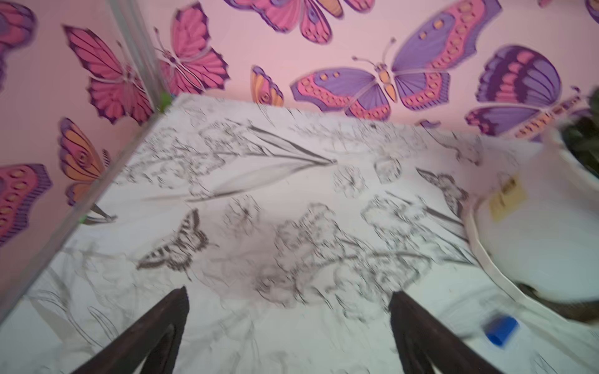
Should a stitched panorama frame go on the left or right edge to reveal more space on the blue cap located at (502, 326)'s side of the gripper?
Right.
Which side should I shove the plant pot located at (535, 222) from, left or right, so it slides out of the frame across the closer side edge?
Left.
